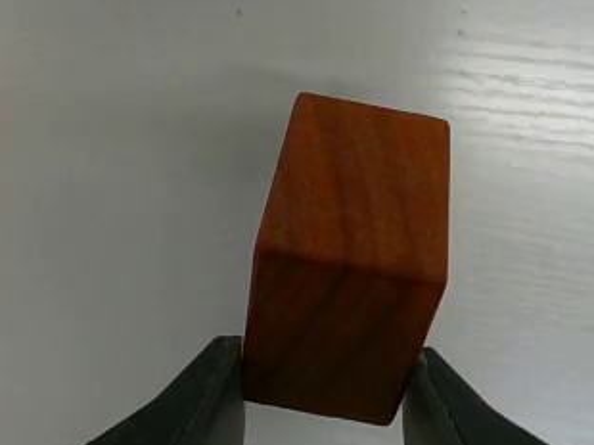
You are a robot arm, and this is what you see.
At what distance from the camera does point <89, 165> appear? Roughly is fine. Roughly 22 centimeters.
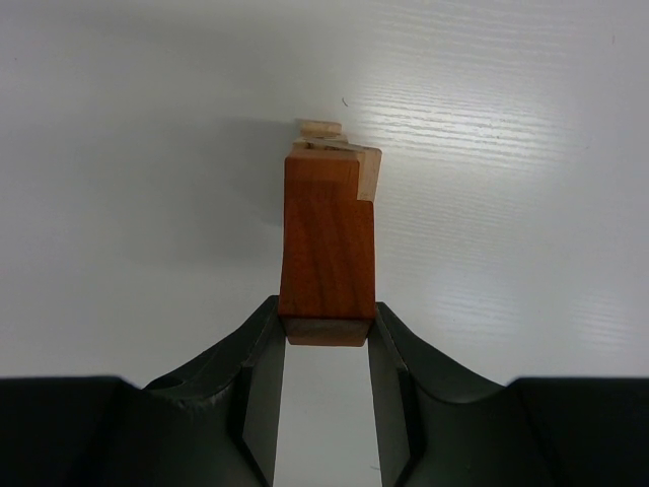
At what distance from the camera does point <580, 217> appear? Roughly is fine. Roughly 27 centimeters.
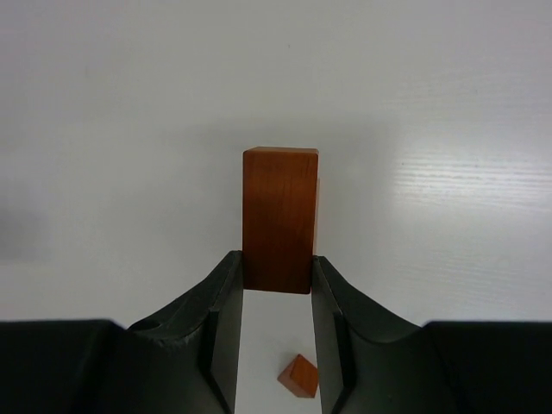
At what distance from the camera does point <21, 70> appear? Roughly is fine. Roughly 39 centimeters.
